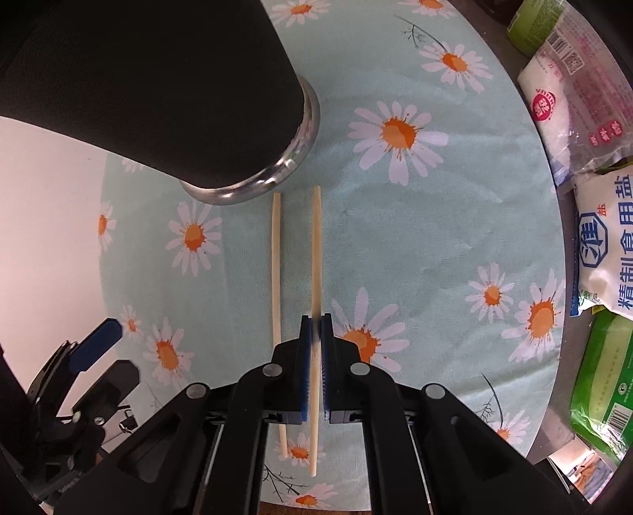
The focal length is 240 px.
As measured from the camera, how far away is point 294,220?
0.472ft

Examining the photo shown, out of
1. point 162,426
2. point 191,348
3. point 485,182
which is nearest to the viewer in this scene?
point 162,426

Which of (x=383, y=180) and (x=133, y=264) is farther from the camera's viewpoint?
(x=133, y=264)

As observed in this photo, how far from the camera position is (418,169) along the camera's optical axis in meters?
0.13

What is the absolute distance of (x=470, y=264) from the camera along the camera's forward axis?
123mm

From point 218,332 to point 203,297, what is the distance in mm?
27

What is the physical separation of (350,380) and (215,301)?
115mm

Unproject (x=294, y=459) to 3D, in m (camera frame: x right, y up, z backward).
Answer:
(-0.015, -0.157, -0.147)

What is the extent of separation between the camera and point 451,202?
0.12 meters

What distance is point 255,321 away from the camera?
0.493 ft

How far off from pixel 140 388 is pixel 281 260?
213 mm

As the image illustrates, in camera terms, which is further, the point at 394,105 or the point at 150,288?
the point at 150,288

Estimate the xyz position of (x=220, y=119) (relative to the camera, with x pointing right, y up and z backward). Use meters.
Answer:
(-0.039, 0.059, -0.082)

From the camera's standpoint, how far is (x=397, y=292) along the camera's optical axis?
0.436 ft

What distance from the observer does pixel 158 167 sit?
3.93 inches

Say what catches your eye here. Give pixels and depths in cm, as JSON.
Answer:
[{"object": "black utensil cup", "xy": [158, 87], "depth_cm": 5.0}, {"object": "daisy tablecloth", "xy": [435, 246], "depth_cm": 12.8}]

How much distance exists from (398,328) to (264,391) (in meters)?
0.09

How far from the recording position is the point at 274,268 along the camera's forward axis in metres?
0.15
